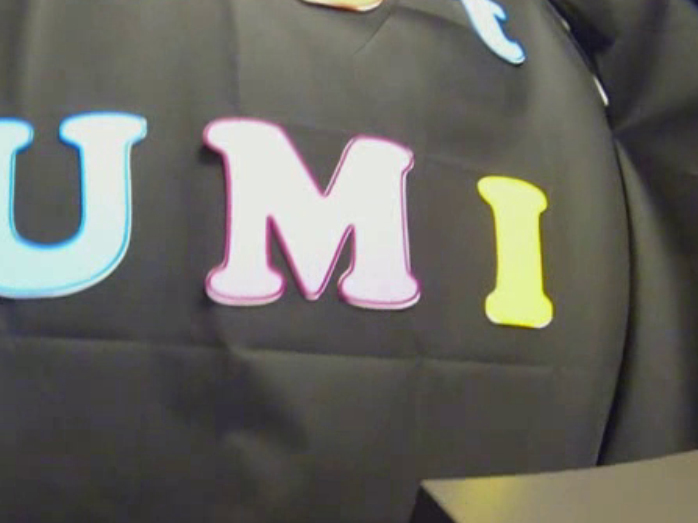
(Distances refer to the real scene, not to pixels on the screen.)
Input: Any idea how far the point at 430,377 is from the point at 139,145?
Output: 24.0 inches.
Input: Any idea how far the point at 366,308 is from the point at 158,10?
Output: 26.1 inches.
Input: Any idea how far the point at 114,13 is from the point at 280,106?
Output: 13.2 inches.
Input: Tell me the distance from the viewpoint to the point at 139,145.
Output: 27.6 inches.
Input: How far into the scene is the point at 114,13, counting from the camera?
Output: 28.7 inches.
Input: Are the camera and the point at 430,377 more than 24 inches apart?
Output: Yes.
